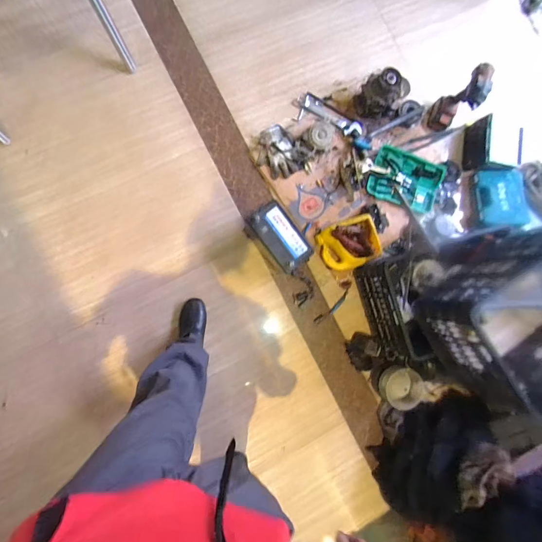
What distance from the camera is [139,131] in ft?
4.301

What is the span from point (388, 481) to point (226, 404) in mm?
786

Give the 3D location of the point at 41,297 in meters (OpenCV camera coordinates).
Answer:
(-0.844, 0.096, 1.221)

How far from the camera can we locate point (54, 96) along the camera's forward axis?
1.305m

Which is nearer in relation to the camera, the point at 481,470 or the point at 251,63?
the point at 481,470

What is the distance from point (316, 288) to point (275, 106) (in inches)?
30.03

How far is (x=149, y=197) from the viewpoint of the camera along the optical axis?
1280mm

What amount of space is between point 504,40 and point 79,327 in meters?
2.196

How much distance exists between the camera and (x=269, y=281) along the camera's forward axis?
1331mm

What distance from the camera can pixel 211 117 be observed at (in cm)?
133.7

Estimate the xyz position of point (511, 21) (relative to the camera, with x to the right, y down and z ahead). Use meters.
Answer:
(1.065, -1.108, 1.472)

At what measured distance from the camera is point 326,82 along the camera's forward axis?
1.381 m

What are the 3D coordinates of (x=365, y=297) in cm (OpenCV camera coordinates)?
(37.9, 10.7, 133.7)

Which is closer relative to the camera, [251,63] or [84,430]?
[84,430]

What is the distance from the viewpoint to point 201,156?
129.7 cm

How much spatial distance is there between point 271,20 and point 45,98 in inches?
38.17

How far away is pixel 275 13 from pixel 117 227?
111.6 cm

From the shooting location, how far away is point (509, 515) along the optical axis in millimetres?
1287

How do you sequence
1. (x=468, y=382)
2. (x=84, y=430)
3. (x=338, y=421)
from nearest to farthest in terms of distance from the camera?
(x=468, y=382) → (x=84, y=430) → (x=338, y=421)

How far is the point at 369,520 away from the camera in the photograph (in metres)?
1.447

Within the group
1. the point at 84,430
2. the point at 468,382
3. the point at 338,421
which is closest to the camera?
the point at 468,382

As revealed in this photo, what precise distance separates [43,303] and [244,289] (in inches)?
29.22
